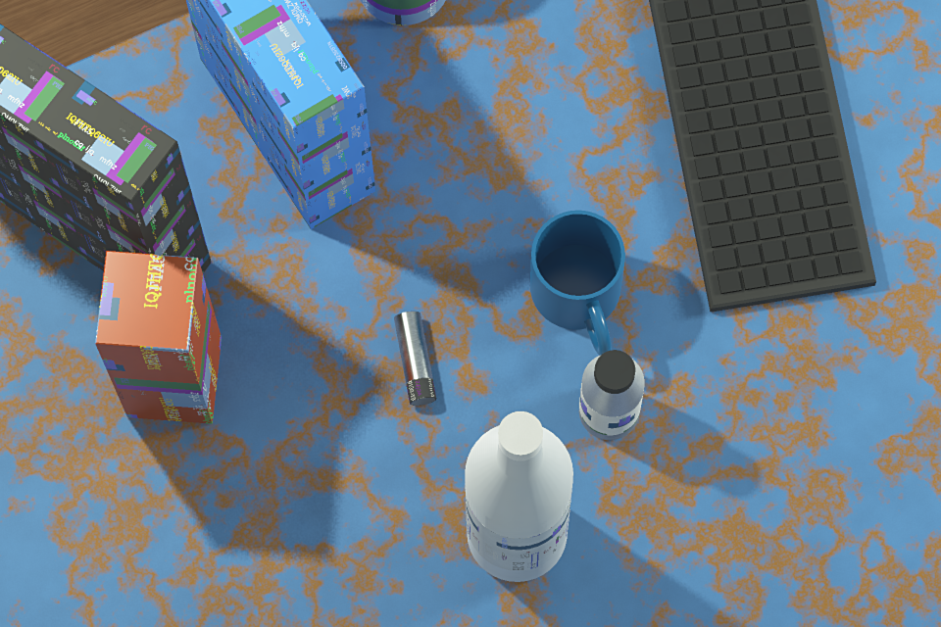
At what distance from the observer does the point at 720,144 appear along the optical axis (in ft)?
8.00

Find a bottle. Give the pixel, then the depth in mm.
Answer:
(518,499), 2154 mm

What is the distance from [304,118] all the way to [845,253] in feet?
1.51

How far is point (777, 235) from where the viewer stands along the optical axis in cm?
241.7

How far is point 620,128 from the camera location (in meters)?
2.46

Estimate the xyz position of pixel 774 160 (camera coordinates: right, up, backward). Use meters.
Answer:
(0.237, 0.120, -2.434)

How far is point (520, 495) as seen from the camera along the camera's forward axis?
2.15 meters

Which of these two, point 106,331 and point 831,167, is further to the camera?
point 831,167

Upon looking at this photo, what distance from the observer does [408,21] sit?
8.113 ft

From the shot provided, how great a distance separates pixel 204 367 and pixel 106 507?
14.9 cm

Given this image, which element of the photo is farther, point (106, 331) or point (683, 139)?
point (683, 139)

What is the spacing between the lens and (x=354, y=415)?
2.40 metres

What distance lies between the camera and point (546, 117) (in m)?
2.46

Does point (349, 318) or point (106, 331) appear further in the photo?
point (349, 318)

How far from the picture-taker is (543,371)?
2.40 metres

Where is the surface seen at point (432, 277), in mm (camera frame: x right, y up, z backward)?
(-29, 28, -2426)

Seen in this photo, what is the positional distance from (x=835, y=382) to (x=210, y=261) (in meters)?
0.49

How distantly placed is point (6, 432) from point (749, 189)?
604 mm
